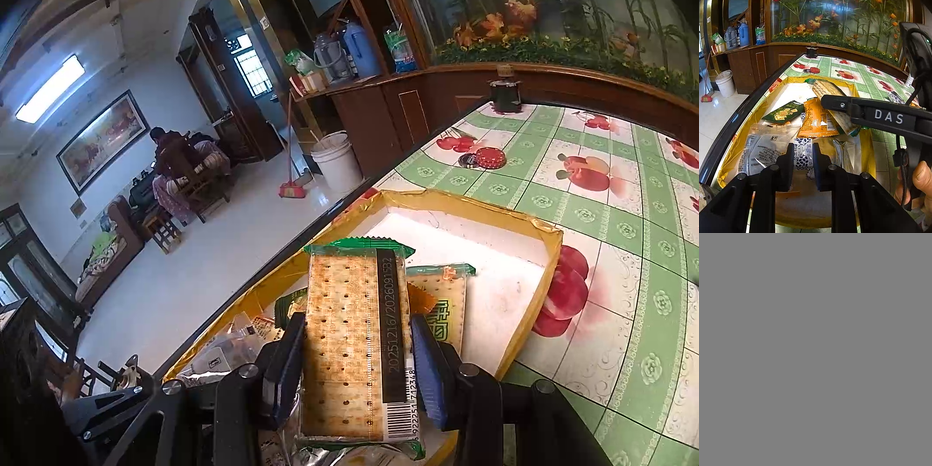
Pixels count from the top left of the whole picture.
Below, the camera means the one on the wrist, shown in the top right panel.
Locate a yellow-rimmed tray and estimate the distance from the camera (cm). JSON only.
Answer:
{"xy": [853, 88], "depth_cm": 26.9}

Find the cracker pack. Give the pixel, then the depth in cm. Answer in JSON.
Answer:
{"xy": [826, 89], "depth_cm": 15.8}

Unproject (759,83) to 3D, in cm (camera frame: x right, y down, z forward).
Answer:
(-77.3, -47.3, 136.7)

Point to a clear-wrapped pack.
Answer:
[765,150]

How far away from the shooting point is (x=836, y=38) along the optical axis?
1062 mm

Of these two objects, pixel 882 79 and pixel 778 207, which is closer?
pixel 778 207

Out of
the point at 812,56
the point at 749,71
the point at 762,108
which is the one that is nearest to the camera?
the point at 762,108

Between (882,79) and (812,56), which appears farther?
(812,56)

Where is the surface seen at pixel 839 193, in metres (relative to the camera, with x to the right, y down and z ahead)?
(0.016, 0.046, 0.053)

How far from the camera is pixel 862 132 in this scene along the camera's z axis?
0.591ft

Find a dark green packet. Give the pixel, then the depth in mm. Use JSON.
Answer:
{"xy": [785, 111], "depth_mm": 205}

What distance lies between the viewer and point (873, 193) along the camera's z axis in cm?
4.9

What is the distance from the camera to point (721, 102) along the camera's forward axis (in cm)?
127.2

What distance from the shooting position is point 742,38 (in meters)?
0.950

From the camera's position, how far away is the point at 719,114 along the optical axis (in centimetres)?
110.7

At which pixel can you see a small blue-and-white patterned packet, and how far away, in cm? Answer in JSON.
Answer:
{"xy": [802, 149], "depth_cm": 11.2}

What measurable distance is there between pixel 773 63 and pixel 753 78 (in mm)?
341

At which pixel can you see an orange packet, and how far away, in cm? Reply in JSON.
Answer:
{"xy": [815, 122], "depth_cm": 18.1}

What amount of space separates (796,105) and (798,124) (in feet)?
0.154

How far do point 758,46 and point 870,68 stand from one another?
4.065ft

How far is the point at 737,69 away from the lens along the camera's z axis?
115.5 centimetres

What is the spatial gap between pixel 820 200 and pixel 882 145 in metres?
0.167

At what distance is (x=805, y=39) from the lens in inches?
42.14
